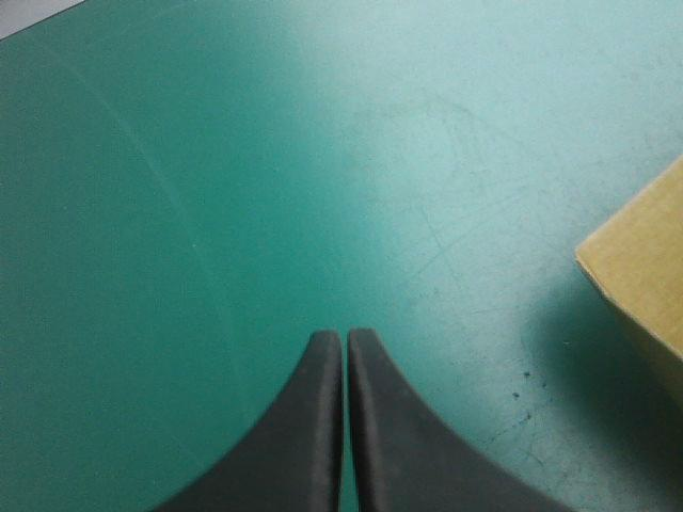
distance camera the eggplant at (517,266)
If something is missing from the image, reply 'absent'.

absent

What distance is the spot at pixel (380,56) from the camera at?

approximately 0.401 m

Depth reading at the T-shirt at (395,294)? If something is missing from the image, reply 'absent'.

absent

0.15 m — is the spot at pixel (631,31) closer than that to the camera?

nope

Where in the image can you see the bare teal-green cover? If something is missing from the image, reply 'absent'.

(215,160)

